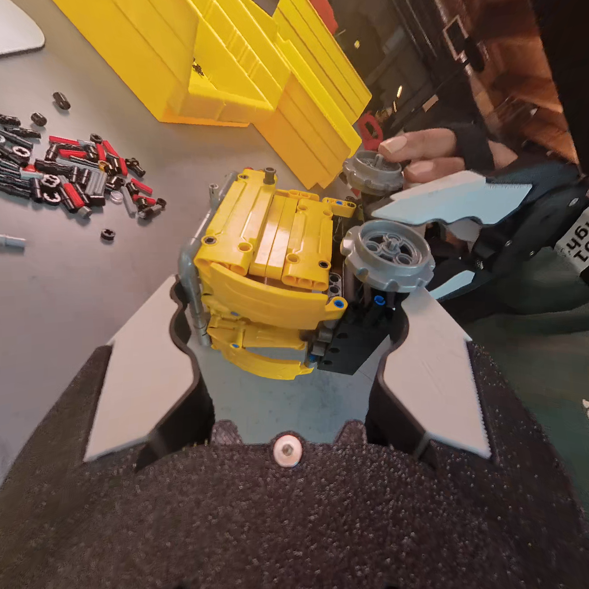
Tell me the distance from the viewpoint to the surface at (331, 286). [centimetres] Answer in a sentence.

The surface at (331, 286) is at a depth of 11.6 cm.

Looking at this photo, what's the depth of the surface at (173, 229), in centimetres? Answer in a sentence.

Seen from the camera, the surface at (173, 229) lies at a depth of 20.8 cm.

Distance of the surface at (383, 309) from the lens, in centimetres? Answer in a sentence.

Judging by eye, the surface at (383, 309) is 11.0 cm from the camera.

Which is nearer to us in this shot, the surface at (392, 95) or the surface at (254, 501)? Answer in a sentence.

Between the surface at (392, 95) and the surface at (254, 501), the one that comes first in depth is the surface at (254, 501).

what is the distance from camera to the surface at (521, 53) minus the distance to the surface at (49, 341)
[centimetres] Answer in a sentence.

Depth-wise, the surface at (521, 53) exceeds the surface at (49, 341) by 389.0 cm.

